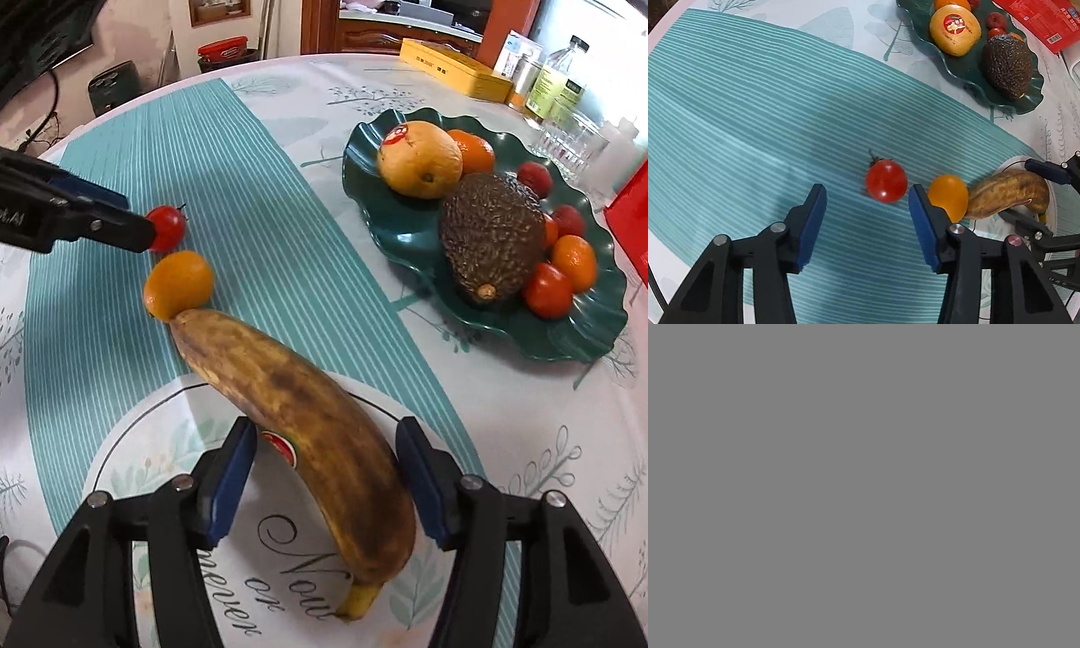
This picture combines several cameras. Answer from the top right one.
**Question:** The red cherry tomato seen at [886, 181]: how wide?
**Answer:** about 3 centimeters

